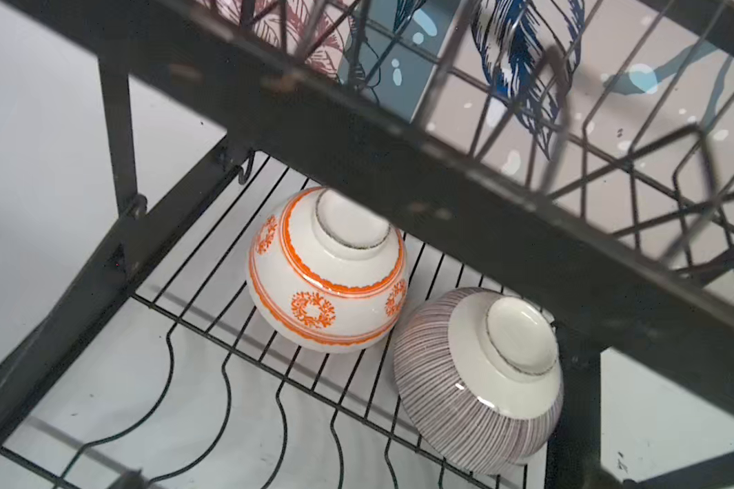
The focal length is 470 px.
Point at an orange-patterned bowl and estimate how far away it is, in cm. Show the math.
Pixel: (325, 278)
Edge pixels: (256, 235), (401, 314)
Apparent size = √((401 - 256)² + (314 - 235)²) = 165 px
Real size ≈ 10.3 cm
Depth = focal length × real size / apparent size = 470 × 10.3 / 165 = 29.3 cm
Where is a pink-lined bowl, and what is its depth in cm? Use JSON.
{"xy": [474, 394], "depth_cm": 26.1}
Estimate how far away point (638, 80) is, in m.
0.400
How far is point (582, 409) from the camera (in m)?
0.288
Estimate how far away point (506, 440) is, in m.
0.260
